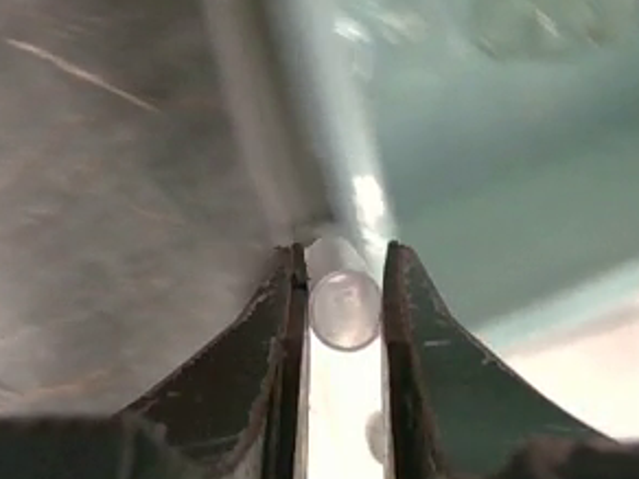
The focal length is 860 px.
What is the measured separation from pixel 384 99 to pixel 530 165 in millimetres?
91

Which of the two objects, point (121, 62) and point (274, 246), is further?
point (274, 246)

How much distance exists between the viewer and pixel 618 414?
1.626 ft

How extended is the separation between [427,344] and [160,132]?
1.005ft

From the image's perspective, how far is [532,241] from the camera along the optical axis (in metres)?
0.352

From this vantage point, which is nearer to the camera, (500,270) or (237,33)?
(237,33)

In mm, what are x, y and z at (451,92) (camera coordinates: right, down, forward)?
(68, -75, 431)

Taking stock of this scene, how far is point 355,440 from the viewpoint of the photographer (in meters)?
0.439

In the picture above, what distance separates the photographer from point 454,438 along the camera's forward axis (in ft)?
0.238

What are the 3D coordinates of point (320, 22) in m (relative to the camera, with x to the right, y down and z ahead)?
(0.000, -0.066, 0.256)

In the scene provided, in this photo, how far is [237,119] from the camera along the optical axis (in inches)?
15.72

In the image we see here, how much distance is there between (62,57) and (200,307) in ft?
0.422

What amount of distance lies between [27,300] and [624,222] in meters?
0.256

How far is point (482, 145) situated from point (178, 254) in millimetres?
165

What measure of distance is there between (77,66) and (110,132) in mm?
32

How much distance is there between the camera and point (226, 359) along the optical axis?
97 millimetres

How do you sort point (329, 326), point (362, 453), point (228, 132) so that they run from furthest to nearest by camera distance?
point (362, 453) > point (228, 132) > point (329, 326)

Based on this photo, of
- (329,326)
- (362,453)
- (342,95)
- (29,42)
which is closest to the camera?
(329,326)

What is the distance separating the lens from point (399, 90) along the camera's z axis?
1.381 feet

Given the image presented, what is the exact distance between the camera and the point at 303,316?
119 mm

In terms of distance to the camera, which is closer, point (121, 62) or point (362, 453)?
point (121, 62)

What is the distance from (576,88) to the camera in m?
0.453

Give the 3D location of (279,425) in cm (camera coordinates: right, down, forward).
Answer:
(-0.4, 1.7, 8.3)
